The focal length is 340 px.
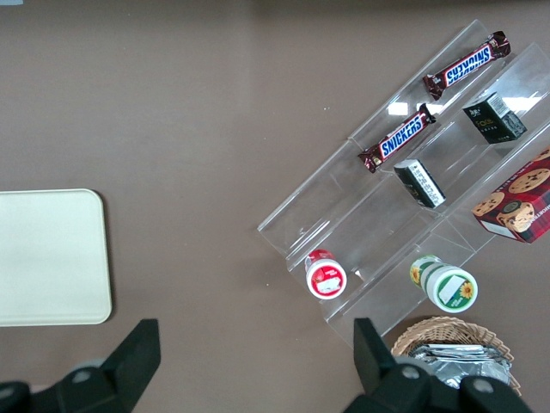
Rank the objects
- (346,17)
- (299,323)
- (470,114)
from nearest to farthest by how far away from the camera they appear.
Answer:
(470,114) < (346,17) < (299,323)

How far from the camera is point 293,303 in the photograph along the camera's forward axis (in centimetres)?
63.7

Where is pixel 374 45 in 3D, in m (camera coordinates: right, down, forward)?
(0.162, -0.273, 0.590)

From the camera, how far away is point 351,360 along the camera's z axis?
2.130 ft

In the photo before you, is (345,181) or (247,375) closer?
(345,181)

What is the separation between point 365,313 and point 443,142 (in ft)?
1.059

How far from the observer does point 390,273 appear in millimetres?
543

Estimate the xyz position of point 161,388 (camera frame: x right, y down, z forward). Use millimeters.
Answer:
(-228, 355, 662)

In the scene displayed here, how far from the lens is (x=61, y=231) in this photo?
0.632 meters

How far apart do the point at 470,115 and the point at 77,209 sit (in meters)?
0.674

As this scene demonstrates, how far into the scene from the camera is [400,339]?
61.1cm

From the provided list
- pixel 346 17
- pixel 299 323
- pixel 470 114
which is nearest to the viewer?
pixel 470 114

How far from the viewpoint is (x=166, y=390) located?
2.172 feet

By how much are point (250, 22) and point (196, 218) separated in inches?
14.00

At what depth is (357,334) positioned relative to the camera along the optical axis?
128 mm

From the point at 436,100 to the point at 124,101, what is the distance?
21.37 inches

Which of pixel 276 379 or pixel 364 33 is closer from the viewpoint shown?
pixel 364 33

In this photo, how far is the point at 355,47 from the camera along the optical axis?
0.591 meters

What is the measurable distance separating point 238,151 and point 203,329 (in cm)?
34.3

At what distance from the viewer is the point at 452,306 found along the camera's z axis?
1.264 feet

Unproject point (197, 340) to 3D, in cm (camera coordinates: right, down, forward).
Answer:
(-15.8, 25.9, 65.0)

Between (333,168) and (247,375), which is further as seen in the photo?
(247,375)

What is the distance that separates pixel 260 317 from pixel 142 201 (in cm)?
30.7
